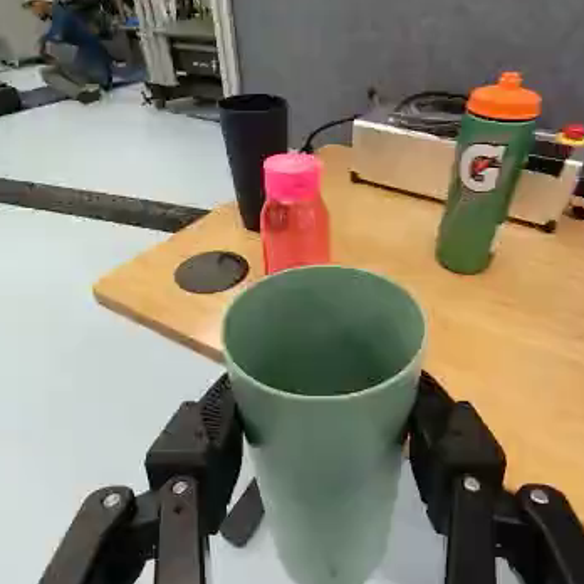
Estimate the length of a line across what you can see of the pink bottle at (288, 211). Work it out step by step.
Real span ≈ 5.9 cm
Edges: (260, 214), (325, 209)
Apparent span = √((325 - 260)² + (214 - 209)²) = 65 px
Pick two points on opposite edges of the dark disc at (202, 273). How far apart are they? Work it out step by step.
Real span ≈ 8.7 cm
Edges: (176, 279), (246, 265)
Apparent span = √((246 - 176)² + (279 - 265)²) = 71 px
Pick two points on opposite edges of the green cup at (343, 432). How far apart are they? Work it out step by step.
Real span ≈ 6.2 cm
Edges: (240, 412), (401, 443)
Apparent span = √((401 - 240)² + (443 - 412)²) = 164 px
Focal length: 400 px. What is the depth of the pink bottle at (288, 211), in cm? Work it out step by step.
Depth = focal length · real span / apparent span = 400 · 5.9 / 65 = 36.3 cm
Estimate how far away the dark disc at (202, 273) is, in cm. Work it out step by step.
Depth = focal length · real span / apparent span = 400 · 8.7 / 71 = 49.0 cm
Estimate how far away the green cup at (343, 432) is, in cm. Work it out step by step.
Depth = focal length · real span / apparent span = 400 · 6.2 / 164 = 15.1 cm
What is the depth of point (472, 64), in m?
0.69
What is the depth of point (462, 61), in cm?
69.6
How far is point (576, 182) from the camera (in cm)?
53.1
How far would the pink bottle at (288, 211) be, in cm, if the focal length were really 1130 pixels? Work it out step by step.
Depth = focal length · real span / apparent span = 1130 · 5.9 / 65 = 102.6 cm
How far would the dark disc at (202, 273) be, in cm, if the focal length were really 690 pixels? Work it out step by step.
Depth = focal length · real span / apparent span = 690 · 8.7 / 71 = 84.5 cm
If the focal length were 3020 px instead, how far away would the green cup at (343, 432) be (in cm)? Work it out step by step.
Depth = focal length · real span / apparent span = 3020 · 6.2 / 164 = 114.2 cm
